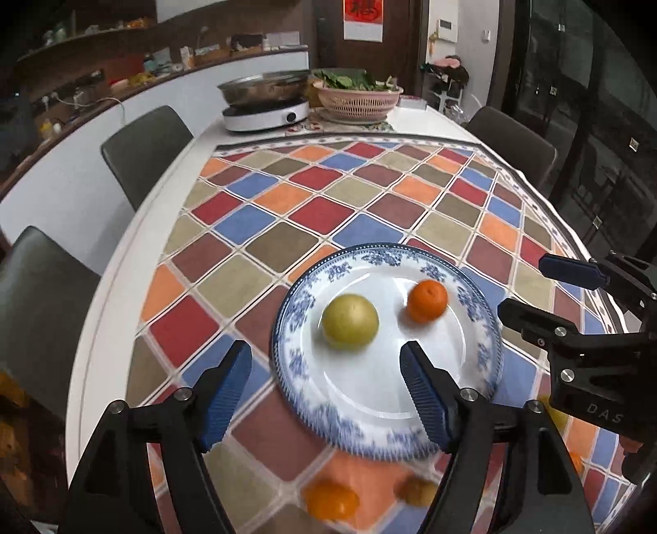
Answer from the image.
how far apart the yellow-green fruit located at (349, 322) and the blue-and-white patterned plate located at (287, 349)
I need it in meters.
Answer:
The yellow-green fruit located at (349, 322) and the blue-and-white patterned plate located at (287, 349) sit about 0.061 meters from each other.
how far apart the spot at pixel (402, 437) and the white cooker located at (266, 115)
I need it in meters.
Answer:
The spot at pixel (402, 437) and the white cooker located at (266, 115) sit about 0.666 meters from each other.
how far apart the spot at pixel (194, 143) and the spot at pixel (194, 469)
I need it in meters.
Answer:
The spot at pixel (194, 143) and the spot at pixel (194, 469) sit about 0.760 meters from each other.
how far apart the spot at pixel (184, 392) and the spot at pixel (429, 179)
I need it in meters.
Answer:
The spot at pixel (184, 392) and the spot at pixel (429, 179) sit about 0.465 meters from each other.
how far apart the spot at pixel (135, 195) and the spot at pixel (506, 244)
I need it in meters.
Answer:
The spot at pixel (135, 195) and the spot at pixel (506, 244) sit about 0.843 meters from each other.
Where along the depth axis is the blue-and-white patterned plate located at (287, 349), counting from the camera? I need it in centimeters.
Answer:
The estimated depth of the blue-and-white patterned plate located at (287, 349) from the camera is 21.0 centimeters.
